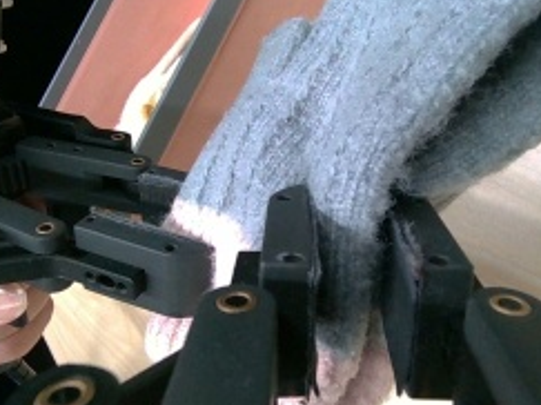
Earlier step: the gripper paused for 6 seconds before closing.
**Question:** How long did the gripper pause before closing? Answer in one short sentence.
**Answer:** It paused for 6 seconds.

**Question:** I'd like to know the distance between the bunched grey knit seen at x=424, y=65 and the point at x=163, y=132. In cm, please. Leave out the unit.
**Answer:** 19.9

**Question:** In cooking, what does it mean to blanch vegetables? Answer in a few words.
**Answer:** Boil briefly, then cool quickly

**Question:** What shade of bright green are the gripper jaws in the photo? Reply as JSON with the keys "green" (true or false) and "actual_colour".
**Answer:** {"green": false, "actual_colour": "black"}

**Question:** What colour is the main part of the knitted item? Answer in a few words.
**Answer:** Soft blue-grey

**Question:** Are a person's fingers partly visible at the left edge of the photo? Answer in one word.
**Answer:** Yes

